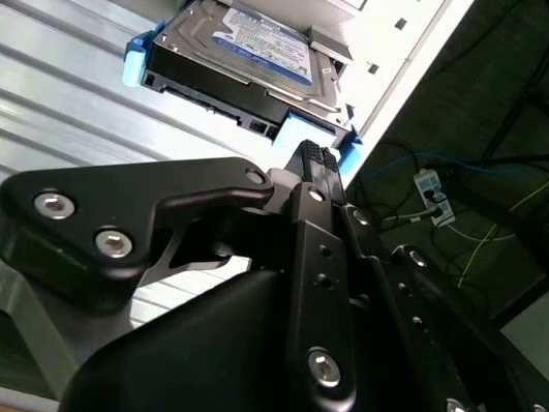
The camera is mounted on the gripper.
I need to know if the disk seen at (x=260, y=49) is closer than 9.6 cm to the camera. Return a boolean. False
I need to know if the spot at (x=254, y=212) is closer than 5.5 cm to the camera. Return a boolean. False
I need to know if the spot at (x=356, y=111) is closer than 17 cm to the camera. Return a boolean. False
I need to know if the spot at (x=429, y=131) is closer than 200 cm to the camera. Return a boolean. True
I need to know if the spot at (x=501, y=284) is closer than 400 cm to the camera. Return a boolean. True
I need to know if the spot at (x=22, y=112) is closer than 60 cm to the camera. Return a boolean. True
